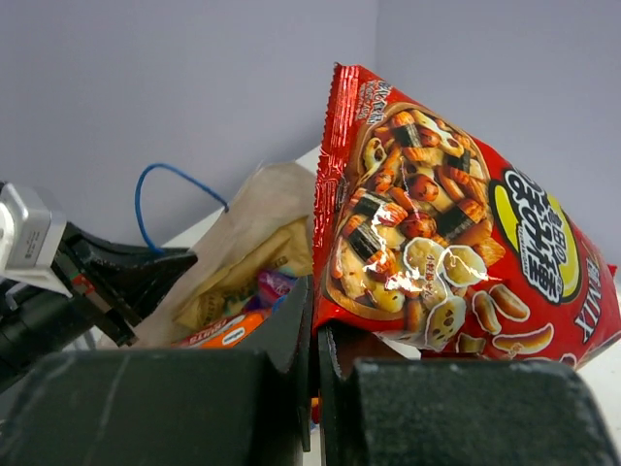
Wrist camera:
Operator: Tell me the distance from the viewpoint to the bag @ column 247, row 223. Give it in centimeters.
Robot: 46
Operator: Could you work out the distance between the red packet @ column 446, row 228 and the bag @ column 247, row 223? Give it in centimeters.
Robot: 37
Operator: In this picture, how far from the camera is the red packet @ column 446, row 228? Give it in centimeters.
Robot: 10
